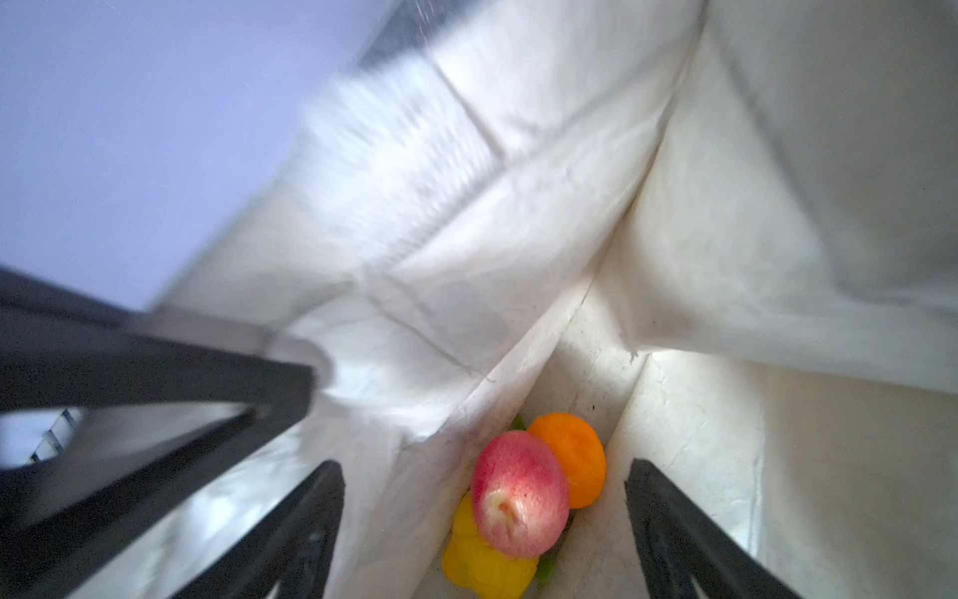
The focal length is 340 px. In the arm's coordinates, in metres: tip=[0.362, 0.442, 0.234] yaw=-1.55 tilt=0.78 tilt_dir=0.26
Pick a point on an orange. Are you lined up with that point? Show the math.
Orange: pixel (567, 433)
Where the gripper would land, going straight down: (526, 433)
Offset right in the picture ≈ 0.024 m
Offset up in the picture ≈ -0.003 m
Picture right, in the arm's axes = (cos(yaw), sin(yaw)) = (cos(-1.55), sin(-1.55)) = (0.021, -1.000)
Picture up, in the arm's axes = (-sin(yaw), cos(yaw)) = (1.000, 0.021)
Move = offset right * picture right + offset up * picture up = 0.024 * (0.021, -1.000) + (-0.003) * (1.000, 0.021) = (-0.002, -0.024) m
Goal = tip + move = (0.362, 0.442) + (-0.002, -0.024) = (0.360, 0.418) m
Length of the move = sqrt((-0.002)^2 + (-0.024)^2) = 0.024 m
Lined up (within 0.02 m)? 0.024 >= 0.02, so no
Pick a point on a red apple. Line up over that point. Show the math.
Red apple: pixel (520, 483)
Where the gripper would land, going straight down: (526, 433)
Offset right in the picture ≈ -0.003 m
Offset up in the picture ≈ -0.023 m
Picture right, in the arm's axes = (cos(yaw), sin(yaw)) = (cos(-1.55), sin(-1.55)) = (0.021, -1.000)
Picture up, in the arm's axes = (-sin(yaw), cos(yaw)) = (1.000, 0.021)
Move = offset right * picture right + offset up * picture up = -0.003 * (0.021, -1.000) + (-0.023) * (1.000, 0.021) = (-0.023, 0.003) m
Goal = tip + move = (0.362, 0.442) + (-0.023, 0.003) = (0.339, 0.445) m
Length of the move = sqrt((-0.023)^2 + 0.003^2) = 0.023 m
Lined up before moving (within 0.02 m)? 0.023 >= 0.02, so no
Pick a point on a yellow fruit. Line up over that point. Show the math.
Yellow fruit: pixel (497, 575)
Where the gripper would land, going straight down: (526, 433)
Offset right in the picture ≈ -0.026 m
Offset up in the picture ≈ -0.082 m
Picture right, in the arm's axes = (cos(yaw), sin(yaw)) = (cos(-1.55), sin(-1.55)) = (0.021, -1.000)
Picture up, in the arm's axes = (-sin(yaw), cos(yaw)) = (1.000, 0.021)
Move = offset right * picture right + offset up * picture up = -0.026 * (0.021, -1.000) + (-0.082) * (1.000, 0.021) = (-0.083, 0.024) m
Goal = tip + move = (0.362, 0.442) + (-0.083, 0.024) = (0.279, 0.466) m
Length of the move = sqrt((-0.083)^2 + 0.024^2) = 0.086 m
Lined up before moving (within 0.02 m)? 0.086 >= 0.02, so no
